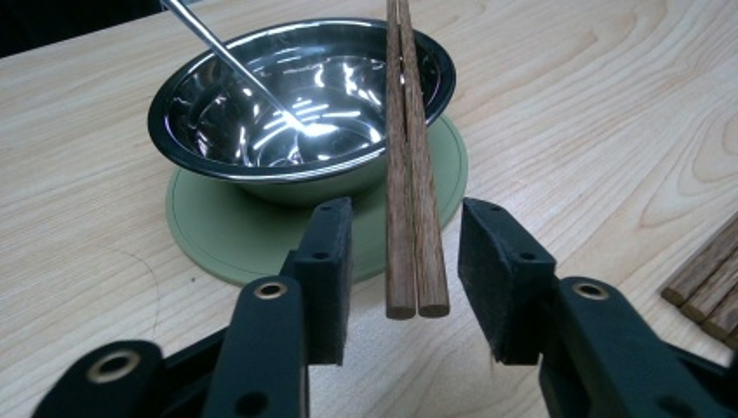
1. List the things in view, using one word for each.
Bowl, chopsticks, utensil, mat, table, gripper
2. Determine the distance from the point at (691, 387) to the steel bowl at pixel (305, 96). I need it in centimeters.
29.3 centimeters.
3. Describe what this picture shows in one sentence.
A pair of wooden chopsticks rests across a shiny metal bowl with a metal utensil in it, set on a round green mat on a wood-grain table, with black gripper jaws in the foreground and more wooden sticks at the right edge.
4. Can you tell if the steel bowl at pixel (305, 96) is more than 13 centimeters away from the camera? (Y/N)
Y.
